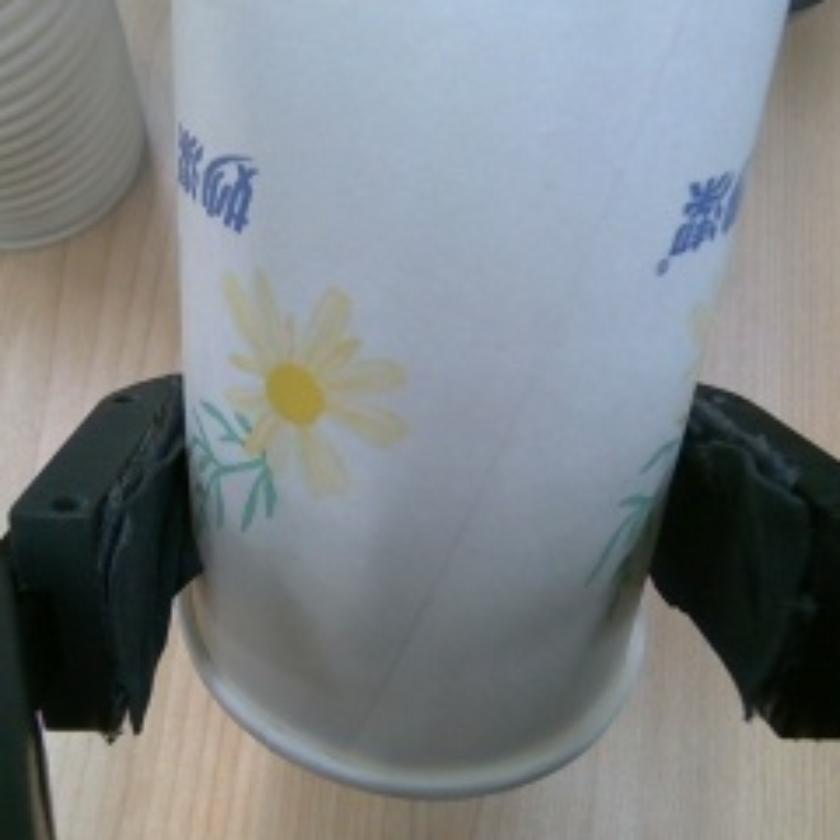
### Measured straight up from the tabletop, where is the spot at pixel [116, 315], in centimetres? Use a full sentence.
Measured up from the tabletop, the spot at pixel [116, 315] is at 0.0 cm.

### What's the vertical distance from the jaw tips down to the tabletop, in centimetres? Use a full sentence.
The tool tip's height over the tabletop is 9.0 cm.

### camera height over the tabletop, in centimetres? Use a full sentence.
The camera is 19.8 cm above the tabletop.

